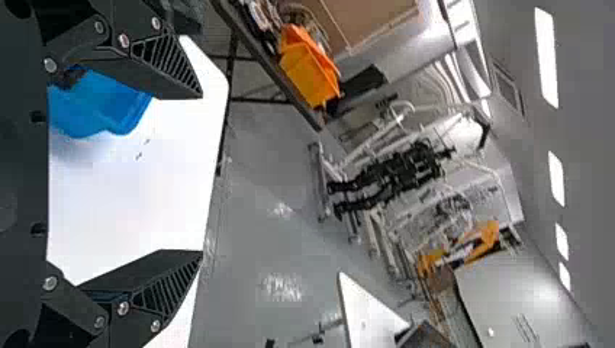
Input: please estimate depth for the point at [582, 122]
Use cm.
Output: ~335.5 cm
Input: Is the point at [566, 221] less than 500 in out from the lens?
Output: yes
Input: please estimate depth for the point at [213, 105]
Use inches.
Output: ~28.2 in
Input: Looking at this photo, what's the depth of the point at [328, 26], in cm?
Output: ~331.4 cm
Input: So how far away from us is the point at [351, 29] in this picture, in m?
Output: ~3.350 m
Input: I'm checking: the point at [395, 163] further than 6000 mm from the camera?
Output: no
